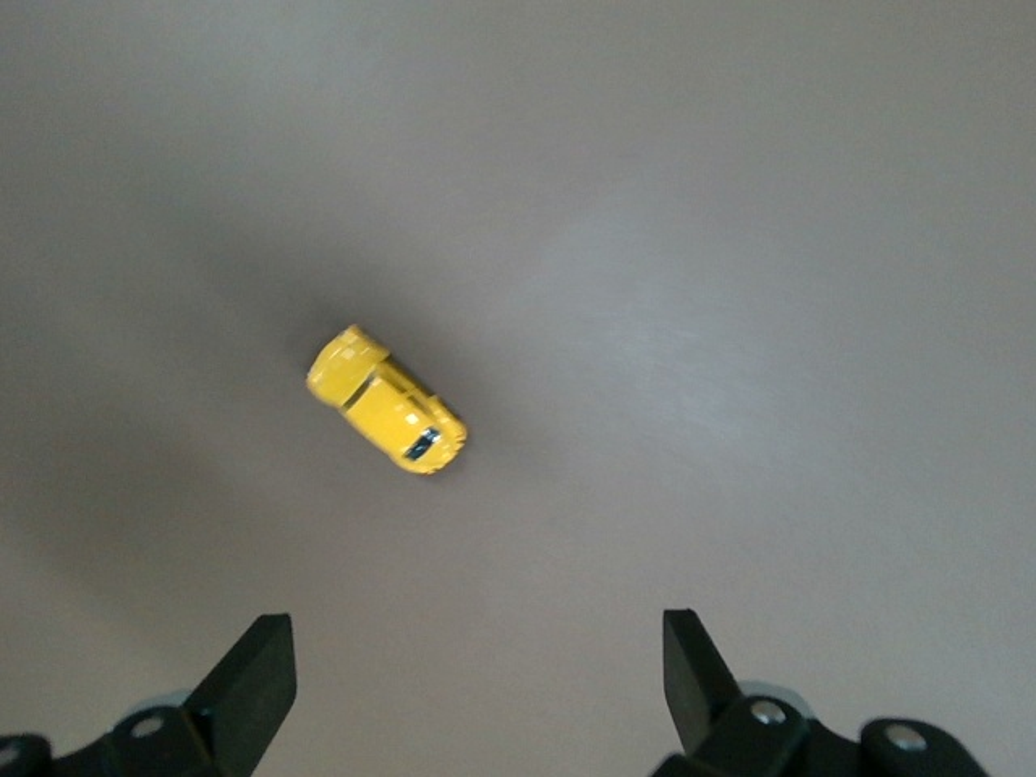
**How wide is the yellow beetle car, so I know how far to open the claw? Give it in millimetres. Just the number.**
42

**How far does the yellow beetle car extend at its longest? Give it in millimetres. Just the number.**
98

